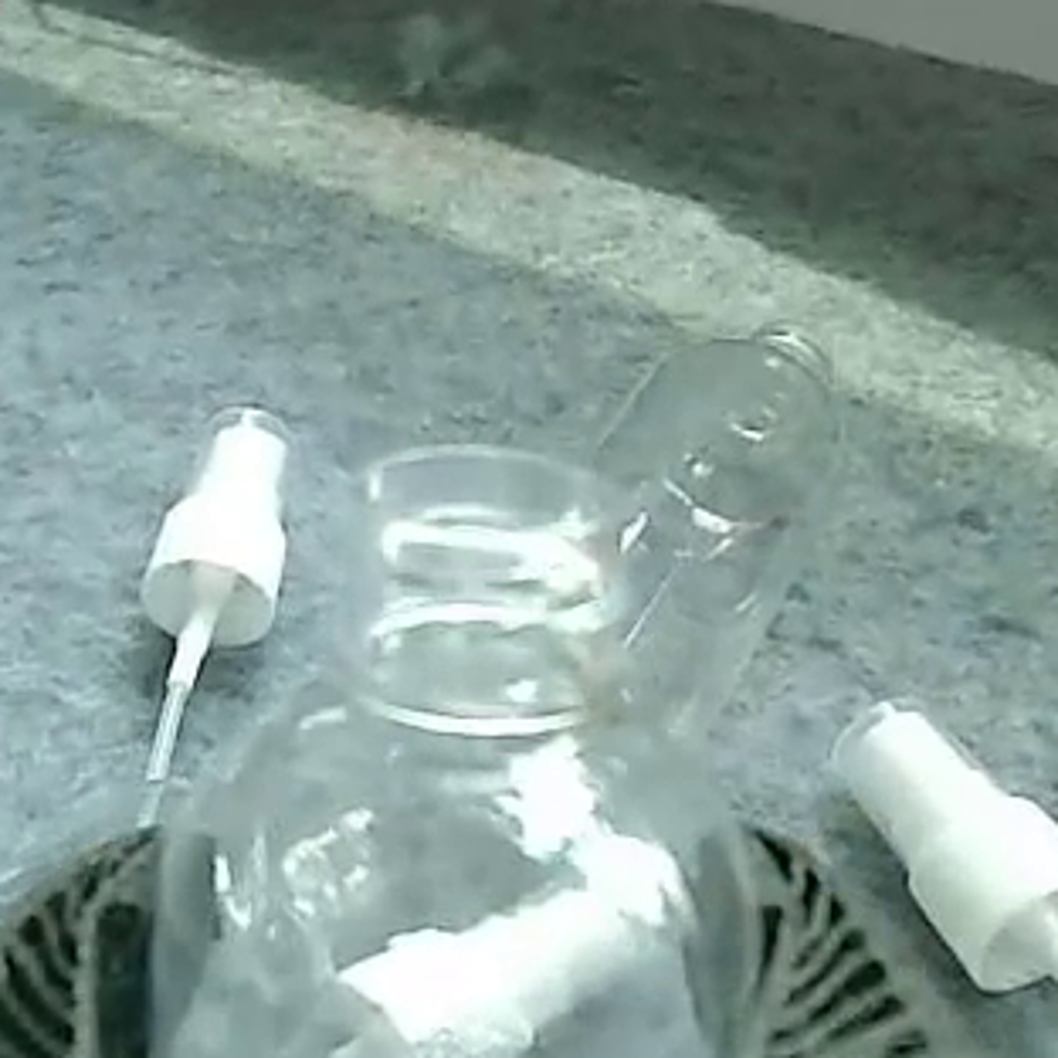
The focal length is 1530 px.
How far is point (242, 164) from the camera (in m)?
0.38
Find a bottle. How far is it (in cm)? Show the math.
Position in the image: (456, 947)
Edges: (161, 913), (747, 913)
Span in pixels = 747 - 161 = 586 px
Actual span ≈ 4.1 cm
Distance from the camera = focal length × actual span / span in pixels = 1530 × 4.1 / 586 = 10.7 cm
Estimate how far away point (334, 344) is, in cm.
32.6
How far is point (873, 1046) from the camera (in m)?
0.09
